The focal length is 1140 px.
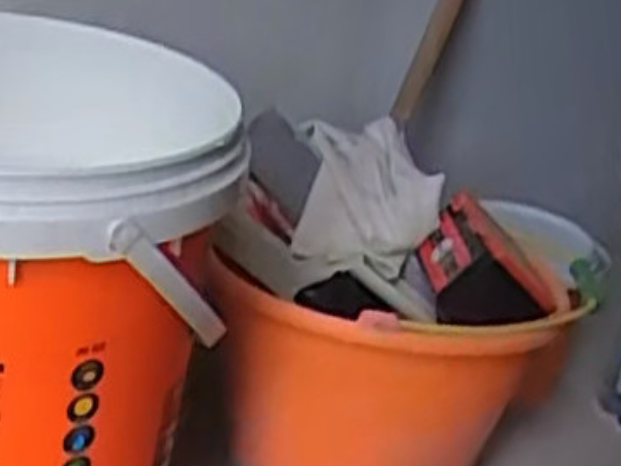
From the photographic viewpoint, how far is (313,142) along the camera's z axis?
0.994 metres

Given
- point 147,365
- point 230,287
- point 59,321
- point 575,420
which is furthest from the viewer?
point 575,420

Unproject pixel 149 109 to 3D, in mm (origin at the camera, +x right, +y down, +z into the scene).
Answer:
(-144, -110, 1006)

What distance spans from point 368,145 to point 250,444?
0.880 ft

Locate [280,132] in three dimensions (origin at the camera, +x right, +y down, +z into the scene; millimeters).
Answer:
(-27, -90, 1011)

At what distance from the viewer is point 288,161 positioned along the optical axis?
3.286 ft

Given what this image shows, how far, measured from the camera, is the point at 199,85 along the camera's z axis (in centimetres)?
101.1

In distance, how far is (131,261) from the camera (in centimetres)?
58.1

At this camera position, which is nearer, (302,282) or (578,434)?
(302,282)

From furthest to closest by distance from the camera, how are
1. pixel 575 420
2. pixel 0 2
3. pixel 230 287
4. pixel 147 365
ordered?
1. pixel 575 420
2. pixel 230 287
3. pixel 0 2
4. pixel 147 365

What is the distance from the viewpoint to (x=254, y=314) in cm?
87.3

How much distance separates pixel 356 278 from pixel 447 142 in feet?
1.094

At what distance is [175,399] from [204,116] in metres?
0.437

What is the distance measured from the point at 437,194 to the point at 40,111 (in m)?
0.354

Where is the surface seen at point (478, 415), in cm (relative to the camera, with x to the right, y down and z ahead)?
(13.8, 15.0, 94.8)

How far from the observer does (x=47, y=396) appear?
602 millimetres

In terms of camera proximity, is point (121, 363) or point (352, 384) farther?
point (352, 384)

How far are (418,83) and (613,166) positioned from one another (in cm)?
50.5

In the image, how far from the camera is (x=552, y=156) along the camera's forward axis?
1.391 m

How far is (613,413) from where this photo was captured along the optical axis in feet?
3.958

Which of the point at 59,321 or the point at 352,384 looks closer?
the point at 59,321

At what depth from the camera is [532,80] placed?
1302 millimetres

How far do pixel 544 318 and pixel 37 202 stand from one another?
18.83 inches
